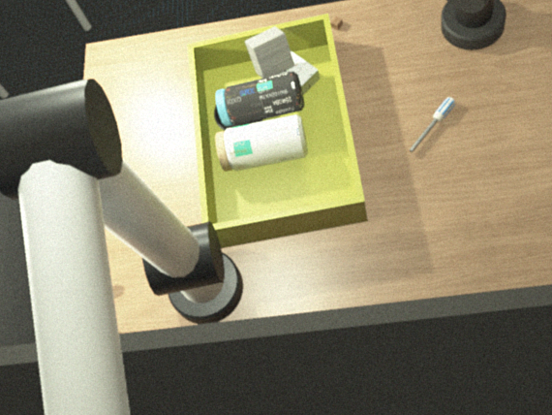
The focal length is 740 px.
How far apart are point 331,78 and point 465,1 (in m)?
0.27

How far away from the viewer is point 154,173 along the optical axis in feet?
4.39

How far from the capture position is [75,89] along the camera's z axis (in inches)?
25.67

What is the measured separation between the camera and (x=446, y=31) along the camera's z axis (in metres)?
1.32

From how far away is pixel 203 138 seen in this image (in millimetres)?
1289

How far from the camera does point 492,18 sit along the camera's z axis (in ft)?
4.29

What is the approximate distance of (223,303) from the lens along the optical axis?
116.6cm

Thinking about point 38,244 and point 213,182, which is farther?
point 213,182

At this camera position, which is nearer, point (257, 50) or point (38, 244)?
point (38, 244)

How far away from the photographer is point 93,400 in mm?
617

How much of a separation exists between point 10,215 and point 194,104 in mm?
629

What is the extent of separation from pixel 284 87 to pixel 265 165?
13.5 cm

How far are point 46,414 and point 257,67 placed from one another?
813 millimetres

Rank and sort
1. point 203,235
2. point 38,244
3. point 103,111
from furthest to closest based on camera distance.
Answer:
point 203,235, point 103,111, point 38,244

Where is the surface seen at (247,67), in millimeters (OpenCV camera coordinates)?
(-54, -263, 1399)

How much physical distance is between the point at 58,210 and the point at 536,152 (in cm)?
85.0

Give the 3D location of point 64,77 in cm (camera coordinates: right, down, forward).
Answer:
(-73.9, -45.5, 260.8)

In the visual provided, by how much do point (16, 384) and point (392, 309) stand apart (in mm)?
436

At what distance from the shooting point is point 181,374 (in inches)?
33.29

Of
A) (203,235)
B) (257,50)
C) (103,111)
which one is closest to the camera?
(103,111)

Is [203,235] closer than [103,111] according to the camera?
No

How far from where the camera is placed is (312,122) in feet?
4.33

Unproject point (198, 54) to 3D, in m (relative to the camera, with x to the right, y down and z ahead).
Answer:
(-0.143, -0.280, 1.371)
